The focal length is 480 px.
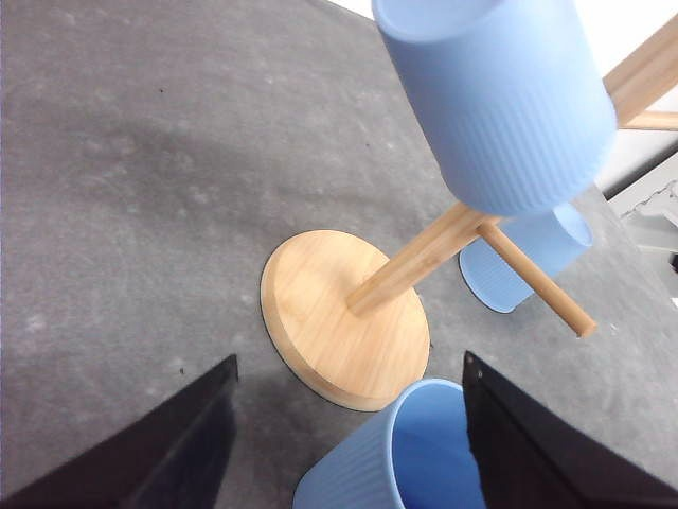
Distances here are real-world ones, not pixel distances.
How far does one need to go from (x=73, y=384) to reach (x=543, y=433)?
0.803ft

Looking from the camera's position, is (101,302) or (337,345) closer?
(101,302)

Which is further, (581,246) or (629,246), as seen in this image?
(629,246)

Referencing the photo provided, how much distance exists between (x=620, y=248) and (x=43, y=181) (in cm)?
83.0

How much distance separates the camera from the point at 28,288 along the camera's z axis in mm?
264

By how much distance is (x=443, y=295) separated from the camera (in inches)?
18.59

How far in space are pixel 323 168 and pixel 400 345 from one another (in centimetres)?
19.5

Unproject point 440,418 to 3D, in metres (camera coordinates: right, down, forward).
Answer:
(0.047, 0.089, 0.261)

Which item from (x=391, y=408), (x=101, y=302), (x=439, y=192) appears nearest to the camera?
(x=391, y=408)

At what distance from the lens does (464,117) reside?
186 mm

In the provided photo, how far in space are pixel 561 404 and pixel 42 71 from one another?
0.533m

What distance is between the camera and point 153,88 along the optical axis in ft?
1.320

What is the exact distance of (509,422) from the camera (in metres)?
0.094

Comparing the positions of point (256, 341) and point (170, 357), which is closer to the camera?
point (170, 357)

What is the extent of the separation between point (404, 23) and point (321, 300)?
0.758 feet

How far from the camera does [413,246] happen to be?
326 mm

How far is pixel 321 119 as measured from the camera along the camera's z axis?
1.718 ft

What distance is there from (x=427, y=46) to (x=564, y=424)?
12.4 centimetres

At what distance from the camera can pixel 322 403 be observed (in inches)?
12.90

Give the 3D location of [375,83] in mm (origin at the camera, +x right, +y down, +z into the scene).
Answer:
(31, -228, 645)

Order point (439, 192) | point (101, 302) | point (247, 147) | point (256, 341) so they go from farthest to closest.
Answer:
point (439, 192), point (247, 147), point (256, 341), point (101, 302)

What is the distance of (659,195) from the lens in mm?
1511

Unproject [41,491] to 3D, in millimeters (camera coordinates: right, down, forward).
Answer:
(-45, 35, 70)
